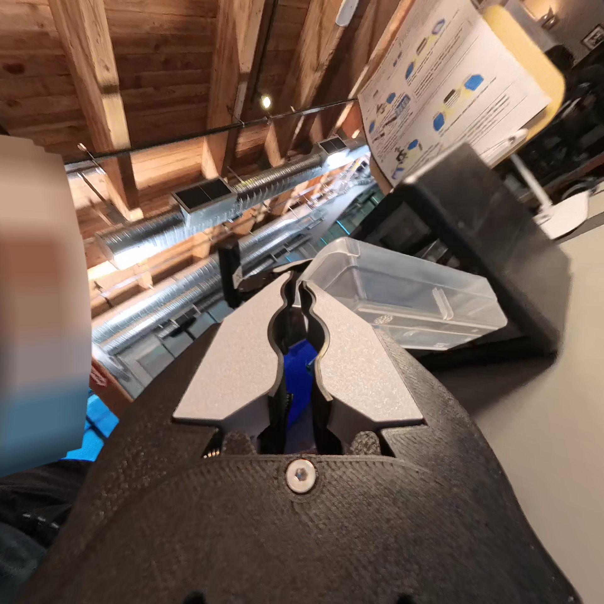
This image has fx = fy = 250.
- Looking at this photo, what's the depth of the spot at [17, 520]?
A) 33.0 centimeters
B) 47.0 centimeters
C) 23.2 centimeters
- C
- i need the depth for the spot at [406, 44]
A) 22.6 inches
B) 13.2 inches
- A
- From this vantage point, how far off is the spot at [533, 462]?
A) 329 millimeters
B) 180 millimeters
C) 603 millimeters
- B
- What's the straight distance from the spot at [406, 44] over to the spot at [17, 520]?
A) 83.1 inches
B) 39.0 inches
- B
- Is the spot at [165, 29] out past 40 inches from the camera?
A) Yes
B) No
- A
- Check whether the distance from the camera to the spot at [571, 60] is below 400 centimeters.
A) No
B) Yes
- B
